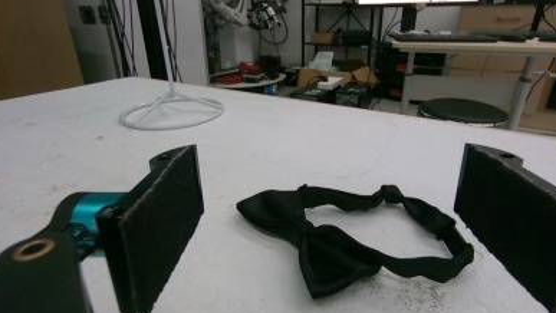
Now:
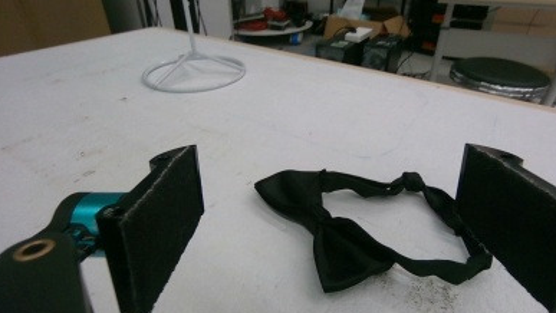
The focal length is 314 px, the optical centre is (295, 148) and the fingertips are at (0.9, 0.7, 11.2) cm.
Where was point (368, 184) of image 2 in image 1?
[349, 197]
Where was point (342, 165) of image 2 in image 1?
[322, 184]
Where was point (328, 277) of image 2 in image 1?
[315, 283]
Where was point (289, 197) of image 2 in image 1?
[272, 213]
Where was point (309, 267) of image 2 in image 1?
[296, 279]
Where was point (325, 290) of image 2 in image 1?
[313, 296]
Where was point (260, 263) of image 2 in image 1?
[245, 279]
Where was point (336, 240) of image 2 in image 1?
[320, 248]
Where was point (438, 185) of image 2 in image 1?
[416, 196]
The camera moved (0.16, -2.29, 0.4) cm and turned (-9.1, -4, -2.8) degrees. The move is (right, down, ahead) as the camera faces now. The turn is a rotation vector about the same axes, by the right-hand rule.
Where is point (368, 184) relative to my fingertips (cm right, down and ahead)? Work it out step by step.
Match in image 1: (349, 197)
Lens distortion: small
Without the rotation = (349, 197) rotated by (9.1, 4, 2.8) degrees = (370, 150)
Disparity in y = 150 - 184 = -34 px
Pixels from centre = 150 - 148 = 2 px
Depth = (focal length × move down - pixels from centre × move ahead) / disparity = (314 × (-2.29) - 2 × 0.4) / (-34) = (-719.06 - 0.8) / (-34) = -719.86 / (-34) = 21.2 cm
Right of the camera = (x - centre x) × depth / focal length = (368 - 295) × 21.2 / 314 = 4.9 cm
Down from the camera = (y - centre y) × depth / focal length = (184 - 148) × 21.2 / 314 = 2.4 cm
From the fingertips = (right, down, depth) - fingertips = (4.9, 2.4, 21.2) - (0.9, 0.7, 11.2) = (4.0, 1.7, 10.0) cm
Between the fingers? no
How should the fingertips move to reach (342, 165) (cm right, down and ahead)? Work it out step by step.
Match in image 1: (322, 184)
Lens distortion: small
Without the rotation = (322, 184) rotated by (9.1, 4, 2.8) degrees = (343, 136)
Disparity in y = 136 - 165 = -29 px
Pixels from centre = 136 - 148 = -12 px
Depth = (focal length × move down - pixels from centre × move ahead) / disparity = (314 × (-2.29) - (-12) × 0.4) / (-29) = (-719.06 - (-4.8)) / (-29) = -714.26 / (-29) = 24.6 cm
Right of the camera = (x - centre x) × depth / focal length = (342 - 295) × 24.6 / 314 = 3.7 cm
Down from the camera = (y - centre y) × depth / focal length = (165 - 148) × 24.6 / 314 = 1.3 cm
From the fingertips = (right, down, depth) - fingertips = (3.7, 1.3, 24.6) - (0.9, 0.7, 11.2) = (2.8, 0.6, 13.4) cm
Between the fingers? no
